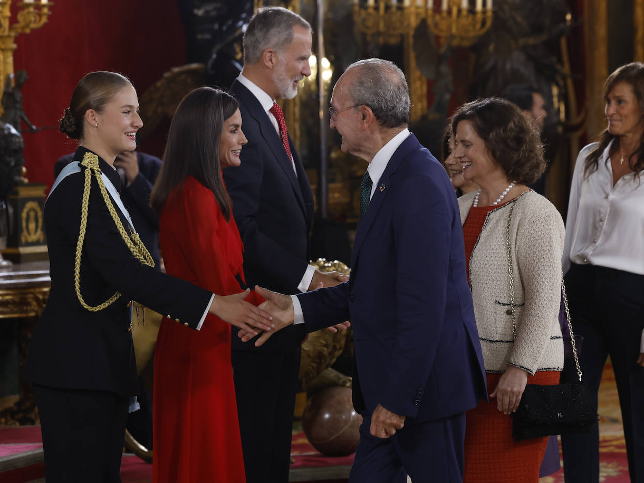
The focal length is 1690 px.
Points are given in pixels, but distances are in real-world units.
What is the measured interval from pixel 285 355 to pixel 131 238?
46.9 inches

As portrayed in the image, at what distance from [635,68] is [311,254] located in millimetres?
6333

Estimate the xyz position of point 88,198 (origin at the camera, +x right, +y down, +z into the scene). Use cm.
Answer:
(-62, -11, 452)

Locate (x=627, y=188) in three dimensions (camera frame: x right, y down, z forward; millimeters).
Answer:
(1178, -204, 6531)

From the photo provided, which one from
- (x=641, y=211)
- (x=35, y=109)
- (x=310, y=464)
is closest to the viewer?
(x=641, y=211)

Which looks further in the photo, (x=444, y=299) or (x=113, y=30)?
(x=113, y=30)

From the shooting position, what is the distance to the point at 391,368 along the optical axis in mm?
4160

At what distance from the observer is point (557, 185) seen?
16.5 m

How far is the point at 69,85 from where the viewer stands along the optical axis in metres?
13.6

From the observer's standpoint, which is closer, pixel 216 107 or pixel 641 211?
pixel 216 107

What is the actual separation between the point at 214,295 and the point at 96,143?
0.57 m

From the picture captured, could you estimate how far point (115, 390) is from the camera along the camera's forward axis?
14.8 ft

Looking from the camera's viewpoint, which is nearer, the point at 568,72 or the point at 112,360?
the point at 112,360

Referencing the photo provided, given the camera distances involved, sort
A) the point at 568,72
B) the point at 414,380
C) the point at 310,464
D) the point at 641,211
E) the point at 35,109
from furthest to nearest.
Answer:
the point at 568,72, the point at 35,109, the point at 310,464, the point at 641,211, the point at 414,380

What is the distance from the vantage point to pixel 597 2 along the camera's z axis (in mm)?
15577

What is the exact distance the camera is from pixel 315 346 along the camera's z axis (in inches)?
339

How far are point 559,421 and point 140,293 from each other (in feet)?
4.04

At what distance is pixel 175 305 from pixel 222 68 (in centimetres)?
819

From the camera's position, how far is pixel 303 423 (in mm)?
8188

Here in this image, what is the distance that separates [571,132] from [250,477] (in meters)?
11.1

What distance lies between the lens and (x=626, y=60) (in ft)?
51.6

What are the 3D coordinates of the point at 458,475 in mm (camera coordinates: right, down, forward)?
(350, 600, 4344)

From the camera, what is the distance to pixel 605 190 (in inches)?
263
